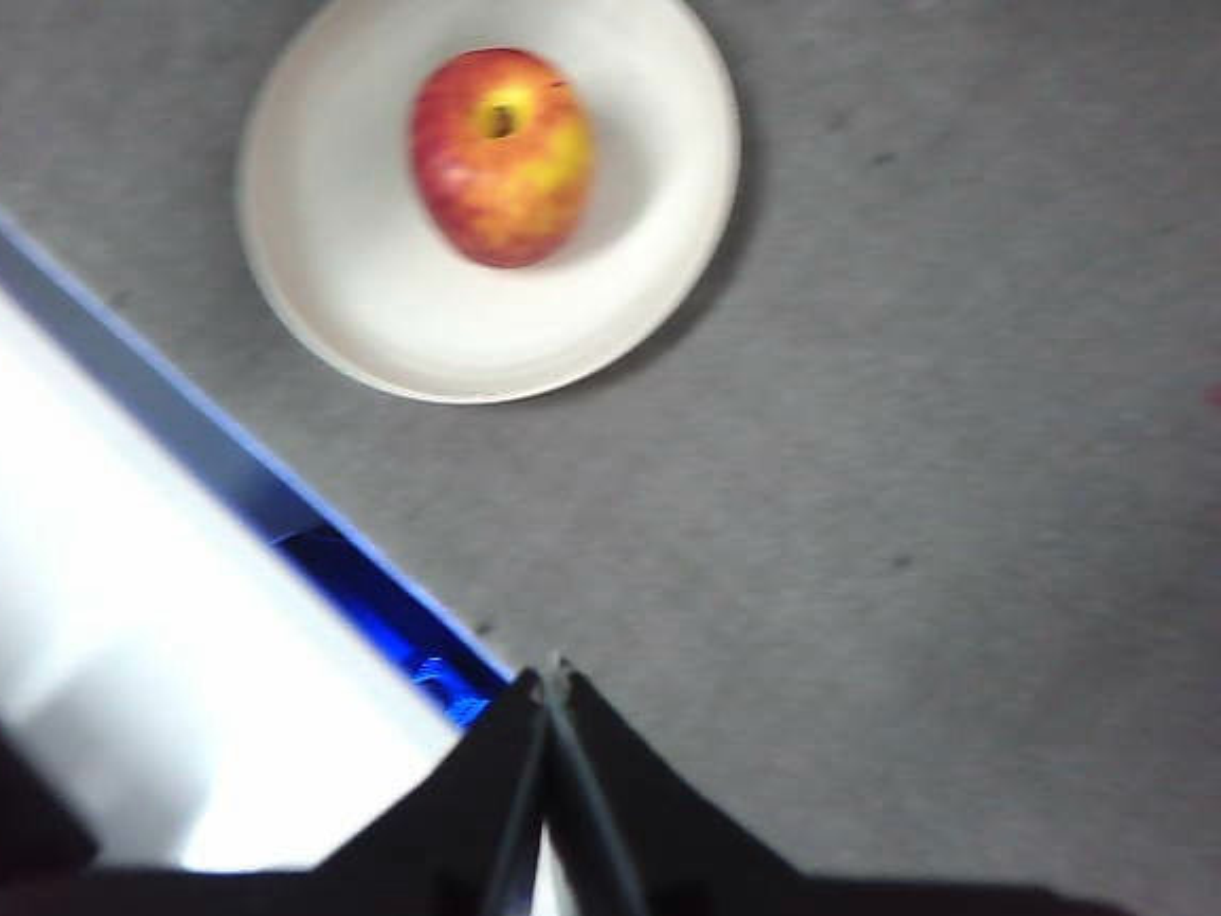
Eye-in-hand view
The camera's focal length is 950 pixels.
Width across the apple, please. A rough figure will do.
about 7 centimetres
